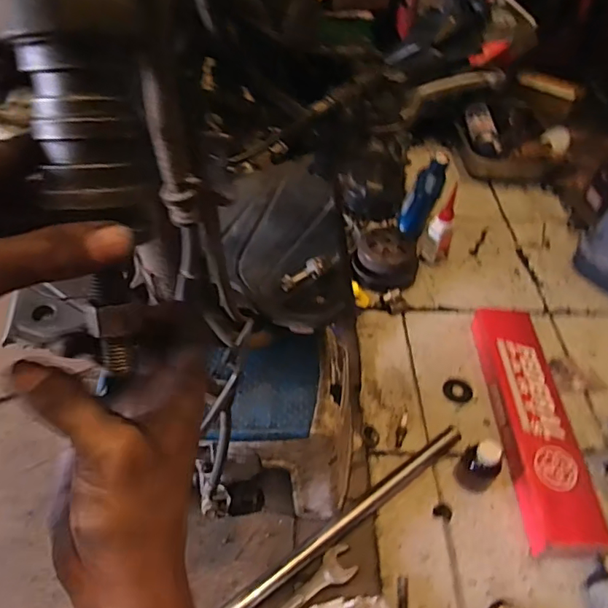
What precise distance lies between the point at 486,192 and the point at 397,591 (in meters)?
0.96

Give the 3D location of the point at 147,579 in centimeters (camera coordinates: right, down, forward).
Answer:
(-6.6, 11.5, 22.0)

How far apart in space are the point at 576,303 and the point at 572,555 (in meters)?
0.51

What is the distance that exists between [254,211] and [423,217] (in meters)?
0.55

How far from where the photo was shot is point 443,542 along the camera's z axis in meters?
0.73

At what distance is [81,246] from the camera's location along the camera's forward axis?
0.20 m

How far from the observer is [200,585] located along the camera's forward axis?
666 mm

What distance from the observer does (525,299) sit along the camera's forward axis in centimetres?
103.8

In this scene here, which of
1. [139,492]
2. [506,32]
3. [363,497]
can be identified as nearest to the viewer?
[139,492]

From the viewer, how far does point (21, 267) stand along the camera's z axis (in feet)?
0.63

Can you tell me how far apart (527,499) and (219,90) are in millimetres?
692

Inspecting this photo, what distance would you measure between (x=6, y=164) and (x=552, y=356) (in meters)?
0.94

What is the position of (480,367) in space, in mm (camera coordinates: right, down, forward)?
(315, 111, 918)

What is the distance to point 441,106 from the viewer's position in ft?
4.60

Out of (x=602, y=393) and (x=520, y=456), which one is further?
(x=602, y=393)

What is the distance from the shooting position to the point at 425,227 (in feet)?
3.61

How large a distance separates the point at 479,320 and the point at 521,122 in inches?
30.82

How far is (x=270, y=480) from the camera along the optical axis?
755mm

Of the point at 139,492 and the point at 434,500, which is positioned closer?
the point at 139,492

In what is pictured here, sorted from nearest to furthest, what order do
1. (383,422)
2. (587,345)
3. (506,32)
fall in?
(383,422) < (587,345) < (506,32)

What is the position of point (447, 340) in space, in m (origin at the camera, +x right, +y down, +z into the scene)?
(0.269, 0.068, 0.966)

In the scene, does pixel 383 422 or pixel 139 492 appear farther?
pixel 383 422

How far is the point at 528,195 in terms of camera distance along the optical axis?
1.27 metres
